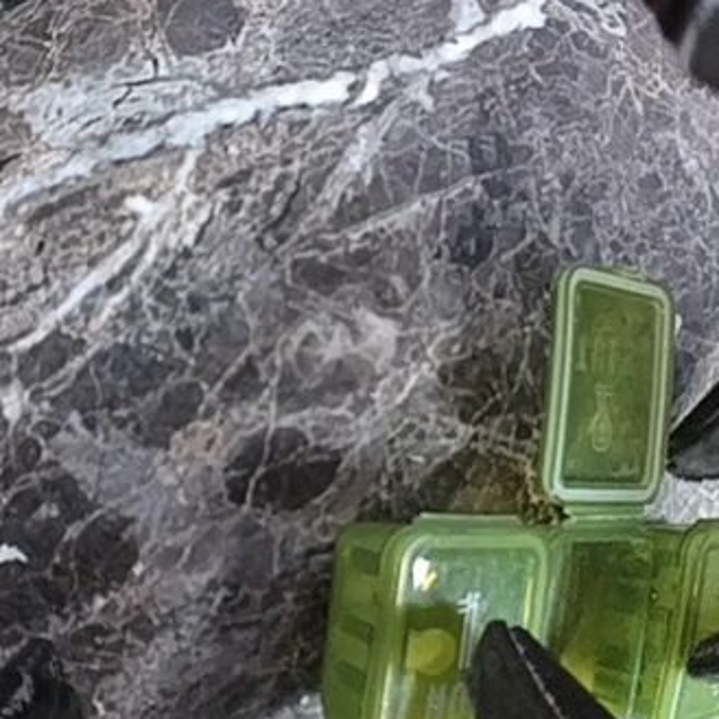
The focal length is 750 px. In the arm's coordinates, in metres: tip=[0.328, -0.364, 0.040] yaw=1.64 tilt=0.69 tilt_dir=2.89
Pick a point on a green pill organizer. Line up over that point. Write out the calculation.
Green pill organizer: pixel (621, 591)
Going straight down, the gripper lands at: (240, 632)
Offset right in the picture ≈ 0.067 m
Offset up in the picture ≈ 0.002 m
Picture right, in the arm's axes = (cos(yaw), sin(yaw)) = (cos(1.64), sin(1.64)) = (-0.069, 0.998)
Picture up, in the arm's axes = (-sin(yaw), cos(yaw)) = (-0.998, -0.069)
Move = offset right × picture right + offset up × picture up = 0.067 × (-0.069, 0.998) + 0.002 × (-0.998, -0.069) = (-0.007, 0.067) m
Goal = tip + move = (0.328, -0.364) + (-0.007, 0.067) = (0.321, -0.297) m
Length of the move = √((-0.007)² + 0.067²) = 0.067 m
Already lined up (within 0.02 m)? 0.067 ≥ 0.02, so no
